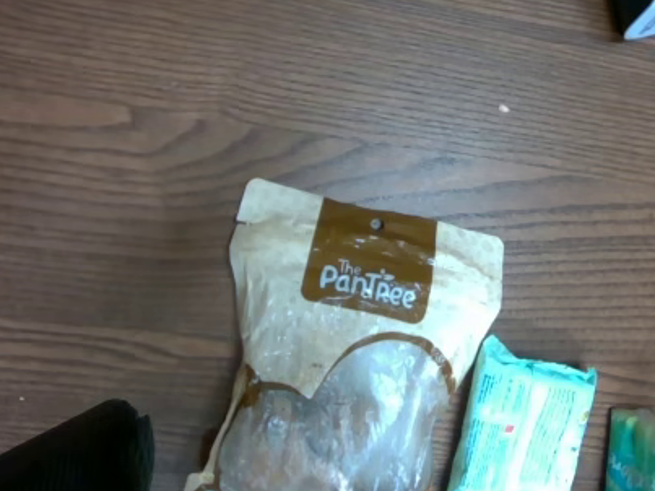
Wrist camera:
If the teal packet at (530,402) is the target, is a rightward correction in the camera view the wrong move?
no
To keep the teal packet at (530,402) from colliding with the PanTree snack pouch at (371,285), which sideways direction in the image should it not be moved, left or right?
left
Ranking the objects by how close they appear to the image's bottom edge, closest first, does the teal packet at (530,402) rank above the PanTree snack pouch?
yes
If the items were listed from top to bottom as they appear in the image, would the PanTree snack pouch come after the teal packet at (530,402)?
no
